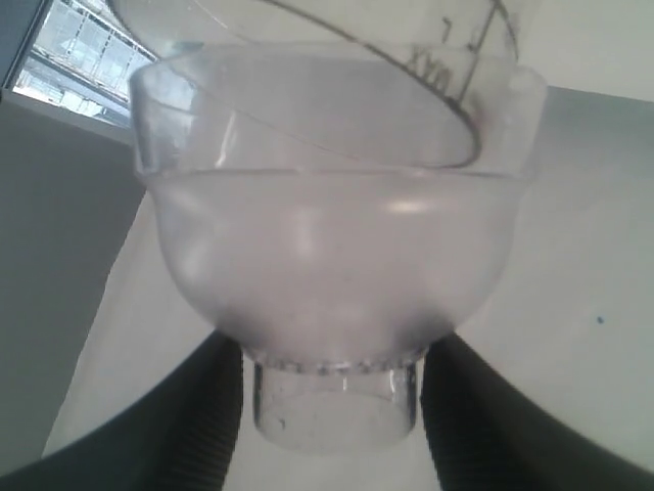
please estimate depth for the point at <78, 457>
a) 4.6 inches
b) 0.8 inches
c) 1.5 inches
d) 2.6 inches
d) 2.6 inches
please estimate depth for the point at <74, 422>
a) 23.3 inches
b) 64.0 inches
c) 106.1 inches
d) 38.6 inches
a) 23.3 inches
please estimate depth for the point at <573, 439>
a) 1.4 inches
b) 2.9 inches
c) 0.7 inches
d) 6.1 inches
b) 2.9 inches
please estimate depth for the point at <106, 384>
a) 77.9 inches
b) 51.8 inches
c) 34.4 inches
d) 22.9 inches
d) 22.9 inches
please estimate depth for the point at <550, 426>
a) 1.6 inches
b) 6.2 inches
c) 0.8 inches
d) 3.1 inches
d) 3.1 inches
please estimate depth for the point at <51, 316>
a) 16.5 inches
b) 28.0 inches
b) 28.0 inches
